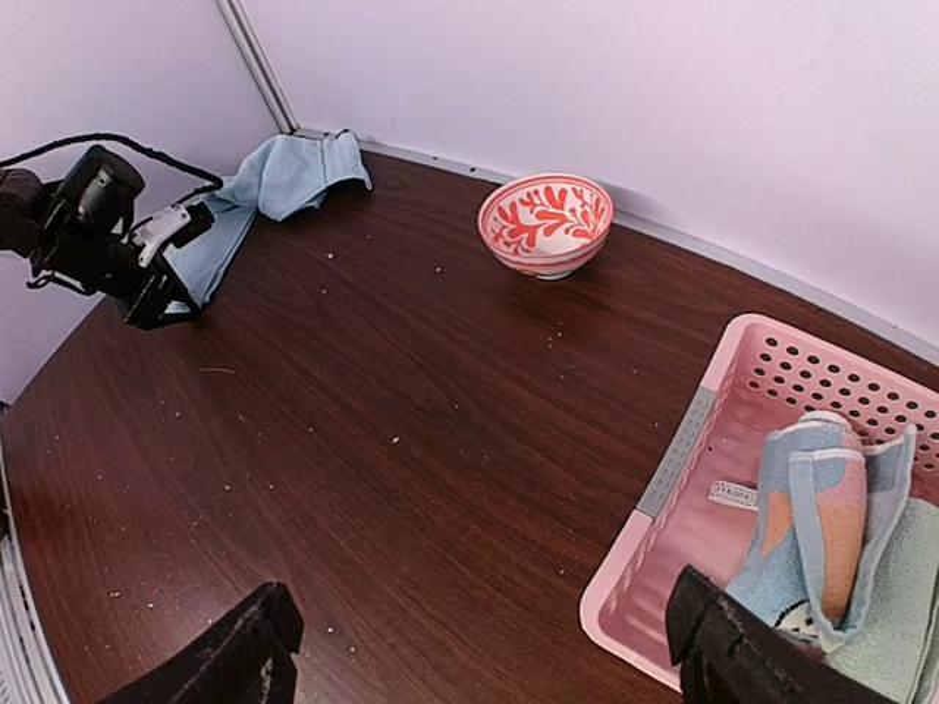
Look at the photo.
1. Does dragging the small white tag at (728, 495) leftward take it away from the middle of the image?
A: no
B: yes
A
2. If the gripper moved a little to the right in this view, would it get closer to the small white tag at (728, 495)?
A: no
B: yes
B
